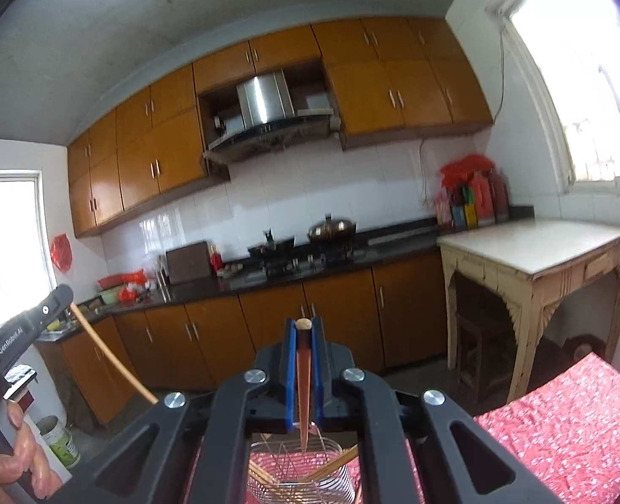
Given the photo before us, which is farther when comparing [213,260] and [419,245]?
[213,260]

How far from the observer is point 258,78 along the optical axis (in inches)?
56.60

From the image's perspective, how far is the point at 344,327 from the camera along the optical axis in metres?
1.383

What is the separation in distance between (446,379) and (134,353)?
2146 mm

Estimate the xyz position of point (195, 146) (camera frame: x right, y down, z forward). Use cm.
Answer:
(-74.2, -70.0, 149.1)

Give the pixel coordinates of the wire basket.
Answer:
[304,489]

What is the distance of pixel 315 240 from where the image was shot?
1.552m

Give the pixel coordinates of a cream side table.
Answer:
(533,248)

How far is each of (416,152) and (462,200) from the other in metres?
0.498

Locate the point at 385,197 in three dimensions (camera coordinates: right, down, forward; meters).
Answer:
(0.545, -0.396, 1.806)

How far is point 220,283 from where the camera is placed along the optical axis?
5.197 feet

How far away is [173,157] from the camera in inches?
59.51

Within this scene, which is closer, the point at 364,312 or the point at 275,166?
the point at 364,312

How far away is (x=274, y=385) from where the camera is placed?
7.5cm

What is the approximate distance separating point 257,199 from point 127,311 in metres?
1.283

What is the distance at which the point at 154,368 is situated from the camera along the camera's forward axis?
1.547 metres

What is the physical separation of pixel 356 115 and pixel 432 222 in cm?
95.2

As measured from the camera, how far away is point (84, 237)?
180.1cm

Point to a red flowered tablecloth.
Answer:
[558,443]

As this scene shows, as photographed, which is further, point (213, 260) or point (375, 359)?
point (213, 260)

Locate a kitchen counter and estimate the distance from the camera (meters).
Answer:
[304,265], 1.493 meters
